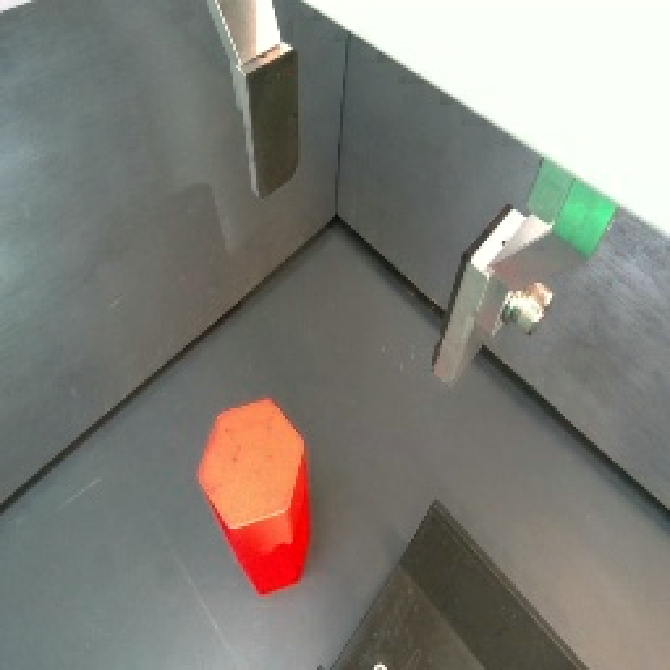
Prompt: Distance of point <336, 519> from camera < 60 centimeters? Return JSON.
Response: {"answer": true}

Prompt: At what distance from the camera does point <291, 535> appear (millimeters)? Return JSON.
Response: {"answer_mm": 206}

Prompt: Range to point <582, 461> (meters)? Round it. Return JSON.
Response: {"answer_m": 0.30}

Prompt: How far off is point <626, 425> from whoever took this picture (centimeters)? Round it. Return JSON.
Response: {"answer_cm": 29}

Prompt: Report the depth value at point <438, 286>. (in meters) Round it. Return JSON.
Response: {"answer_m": 0.36}

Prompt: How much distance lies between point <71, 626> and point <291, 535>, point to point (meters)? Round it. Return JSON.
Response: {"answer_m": 0.16}

